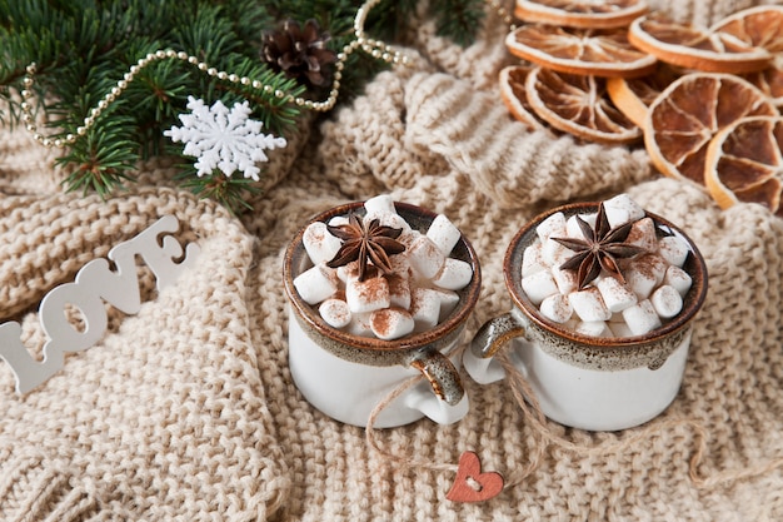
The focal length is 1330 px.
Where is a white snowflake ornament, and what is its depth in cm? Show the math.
Location: (223, 138)
Endpoints: (164, 130), (283, 147)
Size in the image = sqrt((283 - 164)^2 + (147 - 130)^2) = 120 px
True size ≈ 5.4 cm
Distance = focal length * true size / size in the image = 1330 * 5.4 / 120 = 59.9 cm
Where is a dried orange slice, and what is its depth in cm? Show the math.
Location: (579, 50)
Endpoints: (505, 39), (654, 63)
Size in the image = sqrt((654 - 505)^2 + (63 - 39)^2) = 151 px
True size ≈ 7.5 cm
Distance = focal length * true size / size in the image = 1330 * 7.5 / 151 = 66.1 cm
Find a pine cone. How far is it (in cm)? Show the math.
Location: (300, 51)
Endpoints: (264, 31), (330, 70)
Size in the image = sqrt((330 - 264)^2 + (70 - 31)^2) = 77 px
True size ≈ 3.7 cm
Distance = focal length * true size / size in the image = 1330 * 3.7 / 77 = 63.9 cm
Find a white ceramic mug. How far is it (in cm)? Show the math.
Location: (580, 358)
Endpoints: (475, 336), (683, 361)
Size in the image = sqrt((683 - 475)^2 + (361 - 336)^2) = 209 px
True size ≈ 8.5 cm
Distance = focal length * true size / size in the image = 1330 * 8.5 / 209 = 54.1 cm
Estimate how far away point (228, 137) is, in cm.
59.5
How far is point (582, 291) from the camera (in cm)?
52.4
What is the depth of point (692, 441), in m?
0.563
